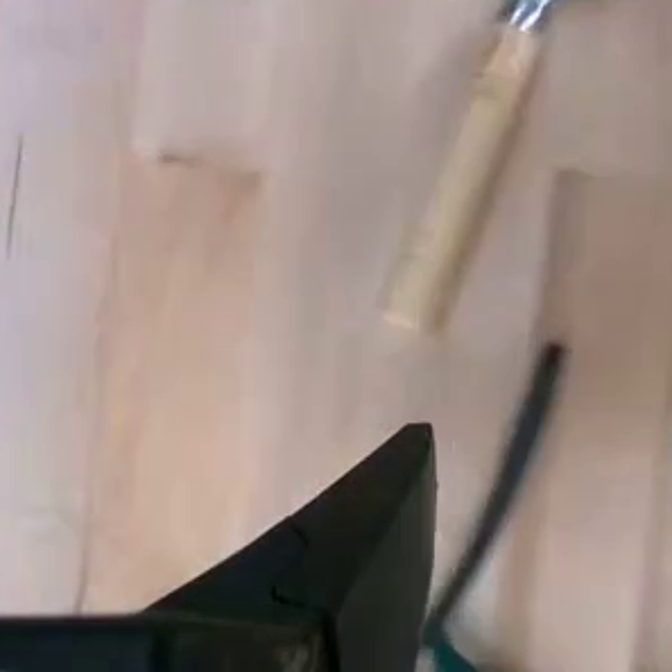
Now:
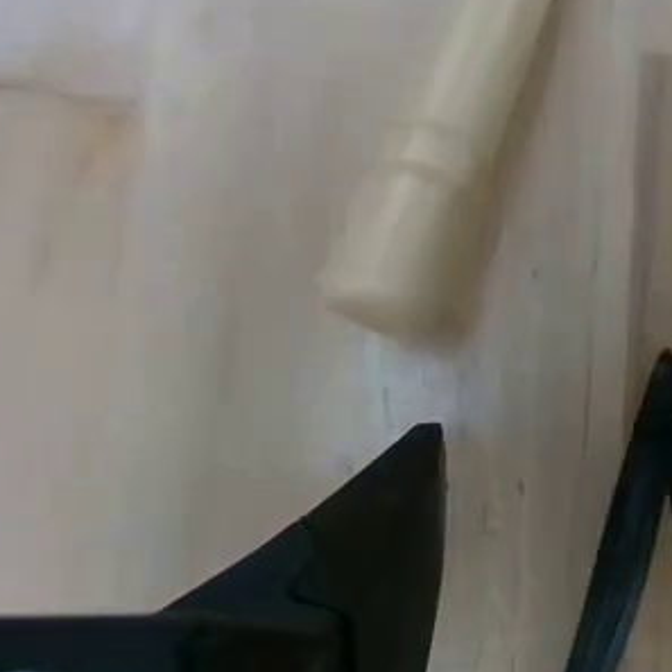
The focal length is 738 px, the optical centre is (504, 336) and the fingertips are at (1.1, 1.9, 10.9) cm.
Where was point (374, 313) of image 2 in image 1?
[404, 322]
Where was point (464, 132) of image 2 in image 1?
[451, 221]
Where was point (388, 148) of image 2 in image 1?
[408, 226]
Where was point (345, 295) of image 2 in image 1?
[389, 313]
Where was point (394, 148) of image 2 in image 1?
[416, 219]
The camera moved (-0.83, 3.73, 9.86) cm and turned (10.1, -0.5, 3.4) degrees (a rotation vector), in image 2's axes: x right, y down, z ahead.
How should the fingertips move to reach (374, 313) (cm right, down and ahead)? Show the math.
Match in image 1: (404, 322)
Lens distortion: small
With the camera's turn undone = (404, 322) rotated by (-10.1, 0.5, -3.4) degrees = (413, 459)
Parallax in y = 459 − 313 = 146 px
Pixels from centre = 459 − 336 = 123 px
Depth = (focal length × move down − pixels from centre × move ahead) / parallax = (738 × 3.73 − 123 × 9.86) / 146 = (2752.74 − 1212.78) / 146 = 1539.96 / 146 = 10.5 cm
Right of the camera = (x − centre x) × depth / focal length = (374 − 504) × 10.5 / 738 = -1.8 cm
Down from the camera = (y − centre y) × depth / focal length = (313 − 336) × 10.5 / 738 = -0.3 cm
Offset = (right, down, depth) − fingertips = (-1.8, -0.3, 10.5) − (1.1, 1.9, 10.9) = (-2.9, -2.2, -0.4) cm
Would closing now pinch that exact spot? no
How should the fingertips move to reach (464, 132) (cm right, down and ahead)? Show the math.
Match in image 1: (451, 221)
Lens distortion: small
With the camera's turn undone = (451, 221) rotated by (-10.1, 0.5, -3.4) degrees = (455, 355)
Parallax in y = 355 − 132 = 223 px
Pixels from centre = 355 − 336 = 19 px
Depth = (focal length × move down − pixels from centre × move ahead) / parallax = (738 × 3.73 − 19 × 9.86) / 223 = (2752.74 − 187.34) / 223 = 2565.4 / 223 = 11.5 cm
Right of the camera = (x − centre x) × depth / focal length = (464 − 504) × 11.5 / 738 = -0.6 cm
Down from the camera = (y − centre y) × depth / focal length = (132 − 336) × 11.5 / 738 = -3.2 cm
Offset = (right, down, depth) − fingertips = (-0.6, -3.2, 11.5) − (1.1, 1.9, 10.9) = (-1.7, -5.1, 0.6) cm
Would closing now pinch that exact spot? no
